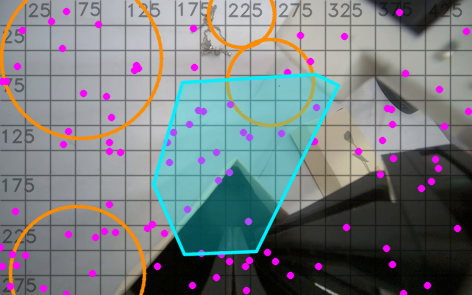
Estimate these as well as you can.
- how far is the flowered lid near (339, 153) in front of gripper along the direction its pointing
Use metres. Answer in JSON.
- {"estimate_m": 0.081}
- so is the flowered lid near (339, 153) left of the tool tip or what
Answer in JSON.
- {"estimate": false}
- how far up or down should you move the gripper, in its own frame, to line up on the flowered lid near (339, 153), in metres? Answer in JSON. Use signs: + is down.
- {"down_m": -0.005}
